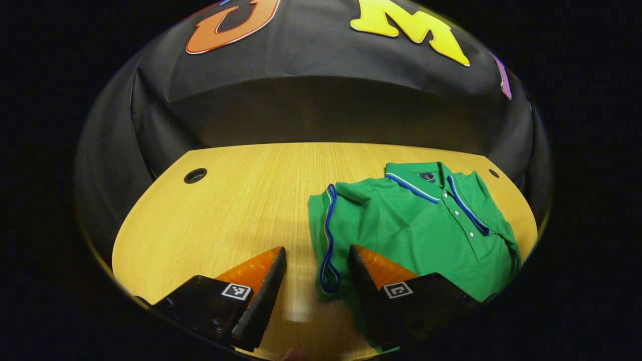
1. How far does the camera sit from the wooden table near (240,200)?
roughly 20.9 cm
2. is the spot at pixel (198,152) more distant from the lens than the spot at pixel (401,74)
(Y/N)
Y
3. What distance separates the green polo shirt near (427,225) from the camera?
roughly 16.7 cm
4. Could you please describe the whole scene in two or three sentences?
A green polo shirt with blue and white trim lies on a light wooden table, with the two jaws of a gripper reaching in from the bottom of the view. Behind the table hangs dark fabric with large, colourful letters on it, including a yellow M. The wide-angle view is surrounded by black at the edges.
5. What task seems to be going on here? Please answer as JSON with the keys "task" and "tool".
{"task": "handling a garment on a table, possibly to fold it", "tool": "two-jawed gripper"}
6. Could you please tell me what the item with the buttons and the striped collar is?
A polo shirt
